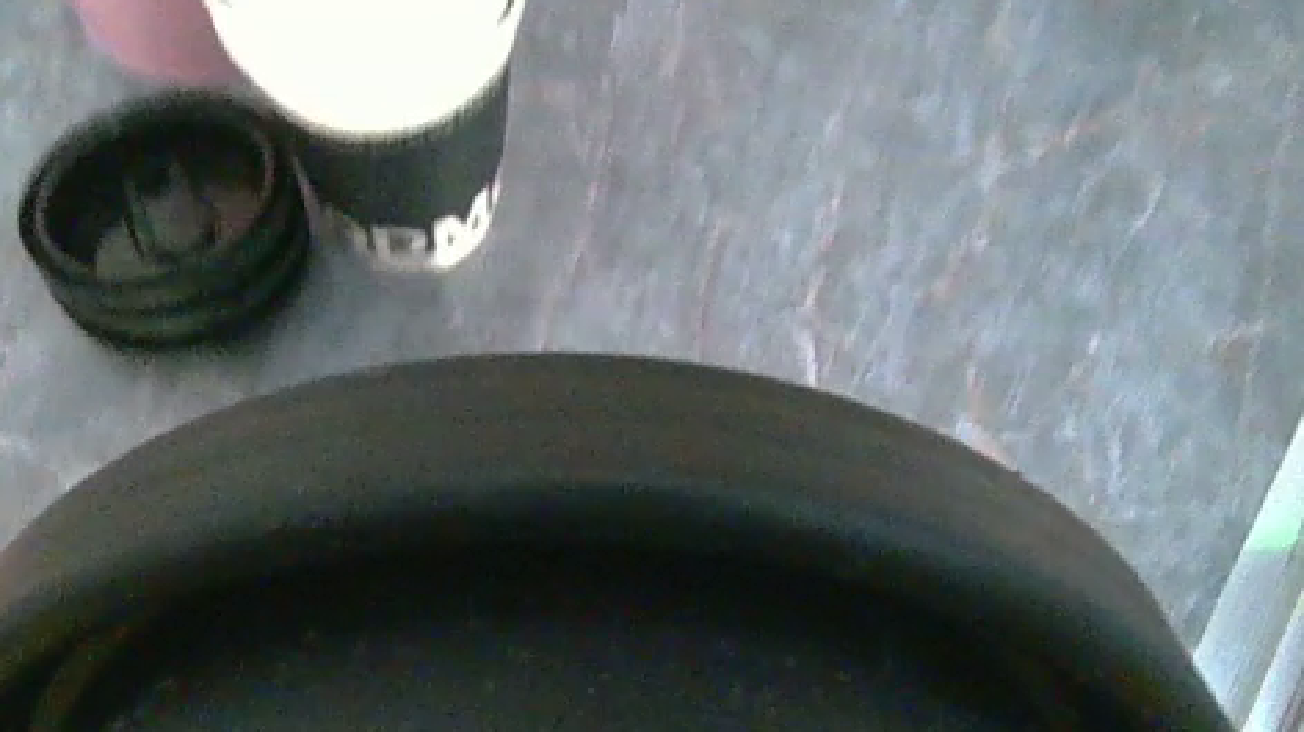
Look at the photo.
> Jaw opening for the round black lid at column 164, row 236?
8.6 cm
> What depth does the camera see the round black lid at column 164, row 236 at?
36.4 cm
